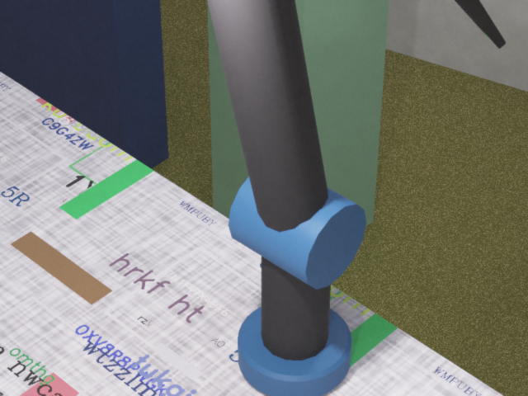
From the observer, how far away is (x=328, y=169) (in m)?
2.71

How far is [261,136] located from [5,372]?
16.48 inches

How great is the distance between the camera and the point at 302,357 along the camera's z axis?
4.387 ft

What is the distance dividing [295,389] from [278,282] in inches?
4.75

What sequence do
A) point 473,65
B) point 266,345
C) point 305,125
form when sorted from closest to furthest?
point 305,125 < point 266,345 < point 473,65

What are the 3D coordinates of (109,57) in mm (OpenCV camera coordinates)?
(-319, -290, 2846)

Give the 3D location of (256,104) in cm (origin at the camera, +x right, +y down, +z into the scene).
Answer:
(-0.6, -7.5, 110.1)

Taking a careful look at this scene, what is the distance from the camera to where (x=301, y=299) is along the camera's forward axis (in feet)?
4.22

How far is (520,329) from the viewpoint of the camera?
271.0 centimetres

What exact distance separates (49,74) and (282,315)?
6.102ft

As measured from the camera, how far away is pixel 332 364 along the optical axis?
4.383 feet

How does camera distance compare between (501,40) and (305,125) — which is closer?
(305,125)

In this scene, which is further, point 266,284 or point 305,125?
point 266,284

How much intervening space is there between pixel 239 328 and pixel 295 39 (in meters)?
0.40

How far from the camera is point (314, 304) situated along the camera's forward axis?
51.04 inches

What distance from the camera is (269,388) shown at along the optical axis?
1339mm

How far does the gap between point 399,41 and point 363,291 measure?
0.86 metres

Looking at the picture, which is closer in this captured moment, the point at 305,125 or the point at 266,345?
the point at 305,125

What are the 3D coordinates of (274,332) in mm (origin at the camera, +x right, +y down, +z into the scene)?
(10, 130, 1324)

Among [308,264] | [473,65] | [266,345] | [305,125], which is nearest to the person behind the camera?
[305,125]

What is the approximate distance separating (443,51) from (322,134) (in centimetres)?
83.8

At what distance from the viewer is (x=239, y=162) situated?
2764 mm

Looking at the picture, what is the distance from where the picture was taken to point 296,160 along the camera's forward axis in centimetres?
115.5
